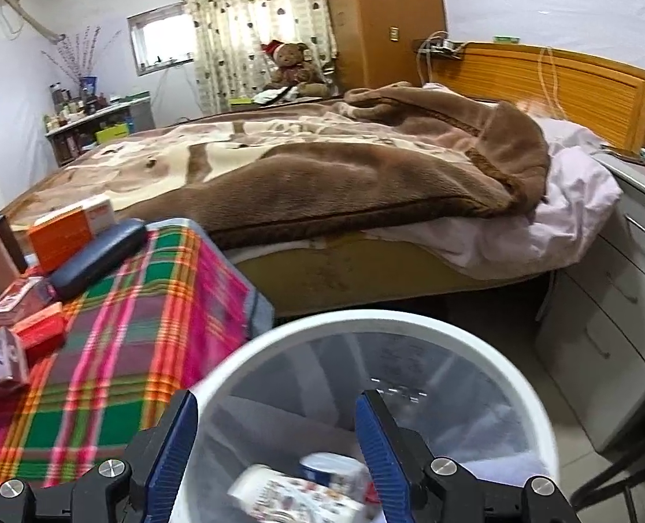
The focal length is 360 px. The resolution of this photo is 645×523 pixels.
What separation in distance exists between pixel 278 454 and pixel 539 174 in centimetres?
71.8

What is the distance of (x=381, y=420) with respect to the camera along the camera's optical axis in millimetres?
94

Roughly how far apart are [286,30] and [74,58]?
165.6 centimetres

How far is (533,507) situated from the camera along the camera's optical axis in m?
0.06

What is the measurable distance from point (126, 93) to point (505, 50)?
8.316 feet

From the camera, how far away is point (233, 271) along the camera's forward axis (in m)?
0.51

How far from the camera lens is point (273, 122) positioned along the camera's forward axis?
1.39 metres

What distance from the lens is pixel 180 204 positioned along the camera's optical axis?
635mm

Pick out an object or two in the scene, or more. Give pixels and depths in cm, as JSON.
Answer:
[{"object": "bin", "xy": [396, 325], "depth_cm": 27.2}, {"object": "white printed bottle", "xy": [297, 499], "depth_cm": 18.1}]

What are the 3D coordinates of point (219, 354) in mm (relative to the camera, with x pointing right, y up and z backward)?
(-106, -96, -350)

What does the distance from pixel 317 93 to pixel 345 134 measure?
142.9cm

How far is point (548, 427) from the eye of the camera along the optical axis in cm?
17.3

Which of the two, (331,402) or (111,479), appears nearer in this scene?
(111,479)

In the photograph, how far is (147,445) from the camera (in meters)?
0.07

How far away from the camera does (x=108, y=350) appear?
0.26 meters

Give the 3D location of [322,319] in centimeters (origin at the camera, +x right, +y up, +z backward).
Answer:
(0.0, -4.5, -27.5)

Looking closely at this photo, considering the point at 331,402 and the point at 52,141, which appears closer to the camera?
the point at 331,402

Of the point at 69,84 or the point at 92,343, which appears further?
the point at 69,84
